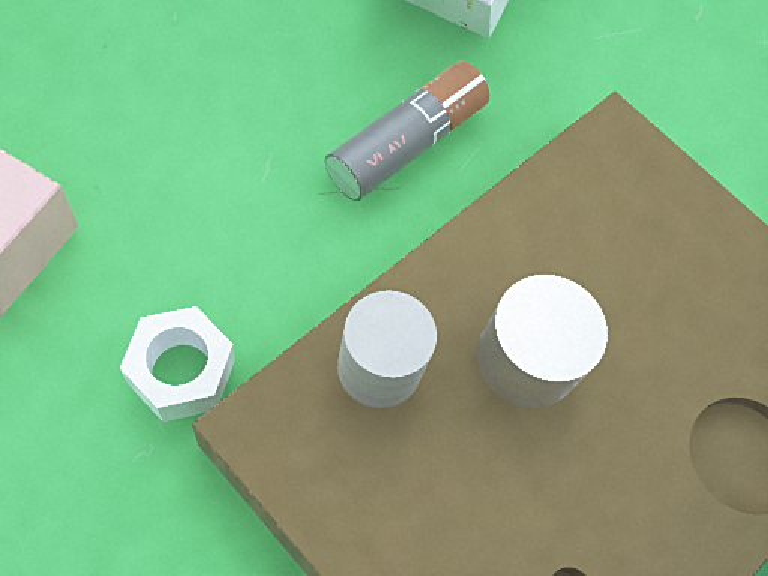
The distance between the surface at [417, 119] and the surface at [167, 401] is 14 cm.
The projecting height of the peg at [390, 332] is 3 cm.
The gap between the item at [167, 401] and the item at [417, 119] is 7 cm.
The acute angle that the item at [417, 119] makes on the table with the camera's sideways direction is 43°.
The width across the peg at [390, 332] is 3 cm.
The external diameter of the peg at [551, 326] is 3 cm.
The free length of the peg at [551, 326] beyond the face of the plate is 3 cm.
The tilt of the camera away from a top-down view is 25°.
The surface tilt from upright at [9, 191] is 90°.
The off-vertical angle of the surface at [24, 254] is 0°.
